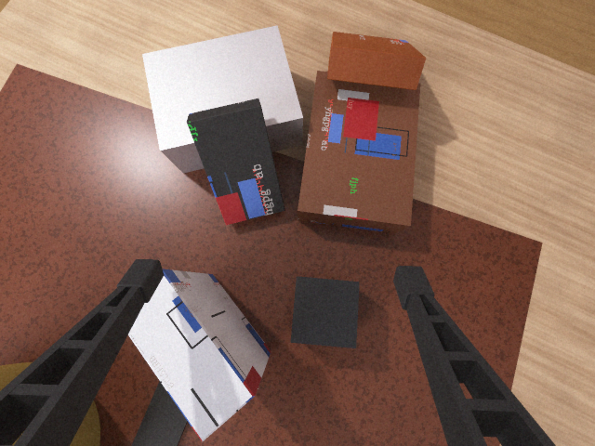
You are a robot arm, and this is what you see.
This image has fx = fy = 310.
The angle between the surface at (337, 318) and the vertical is 90 deg.
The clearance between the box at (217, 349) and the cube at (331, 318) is 1.9 cm.
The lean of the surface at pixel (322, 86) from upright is 90 deg.
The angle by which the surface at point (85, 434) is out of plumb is 7 deg.
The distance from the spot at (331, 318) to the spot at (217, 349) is 7.5 cm.
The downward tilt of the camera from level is 79 deg.
